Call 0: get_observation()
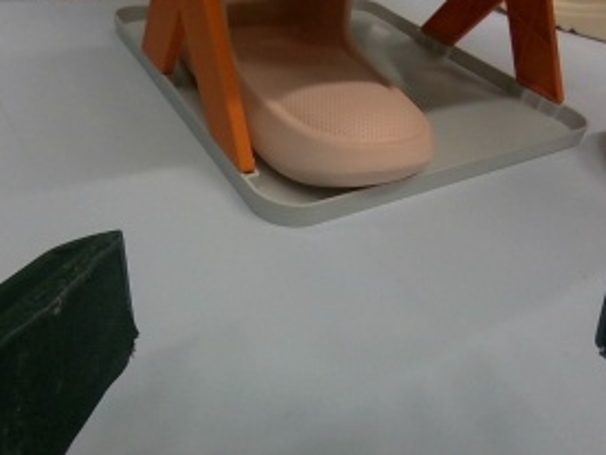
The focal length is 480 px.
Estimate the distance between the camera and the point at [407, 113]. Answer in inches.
9.0 inches

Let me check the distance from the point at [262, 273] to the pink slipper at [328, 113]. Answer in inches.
3.1 inches

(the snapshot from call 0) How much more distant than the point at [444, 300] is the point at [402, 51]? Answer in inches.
7.7 inches

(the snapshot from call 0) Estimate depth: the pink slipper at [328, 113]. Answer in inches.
8.5 inches

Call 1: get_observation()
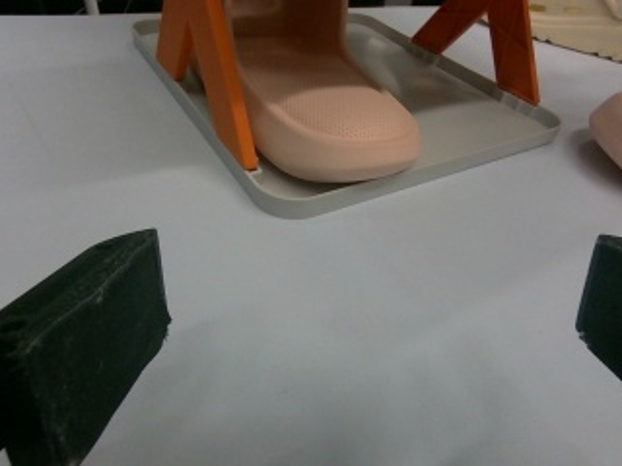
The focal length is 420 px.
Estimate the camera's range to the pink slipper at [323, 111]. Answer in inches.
8.3 inches

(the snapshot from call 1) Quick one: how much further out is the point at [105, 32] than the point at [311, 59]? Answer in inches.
3.1 inches

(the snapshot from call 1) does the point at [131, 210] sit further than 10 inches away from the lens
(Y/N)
N

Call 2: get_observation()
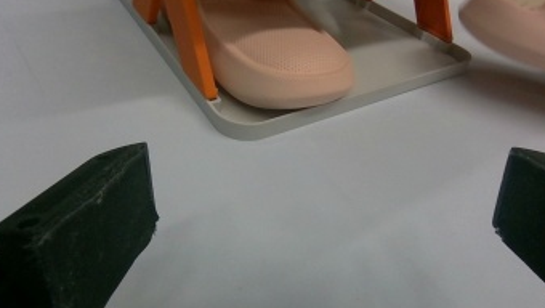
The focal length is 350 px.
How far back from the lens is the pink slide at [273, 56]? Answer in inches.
7.9 inches

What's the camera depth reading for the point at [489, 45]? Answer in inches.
9.4 inches

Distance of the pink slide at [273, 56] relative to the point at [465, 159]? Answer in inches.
5.3 inches

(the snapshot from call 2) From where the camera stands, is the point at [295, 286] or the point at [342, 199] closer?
the point at [295, 286]

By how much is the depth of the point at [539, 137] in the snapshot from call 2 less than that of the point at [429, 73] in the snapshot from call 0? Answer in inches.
4.7 inches

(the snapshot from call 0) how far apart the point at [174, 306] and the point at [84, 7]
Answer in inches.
12.1 inches

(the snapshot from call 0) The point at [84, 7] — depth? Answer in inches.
14.7 inches

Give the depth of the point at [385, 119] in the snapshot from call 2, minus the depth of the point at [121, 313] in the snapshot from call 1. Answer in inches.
6.1 inches

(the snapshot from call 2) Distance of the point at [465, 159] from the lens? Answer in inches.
8.2 inches

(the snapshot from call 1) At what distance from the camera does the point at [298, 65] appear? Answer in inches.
10.1 inches

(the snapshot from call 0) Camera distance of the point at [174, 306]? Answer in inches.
6.7 inches

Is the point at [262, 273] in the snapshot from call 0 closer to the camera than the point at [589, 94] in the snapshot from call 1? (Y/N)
Y

